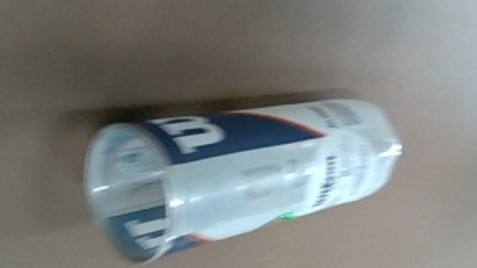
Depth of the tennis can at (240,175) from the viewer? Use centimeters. Approximately 34.4 cm.
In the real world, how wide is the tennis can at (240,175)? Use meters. Approximately 0.070 m.
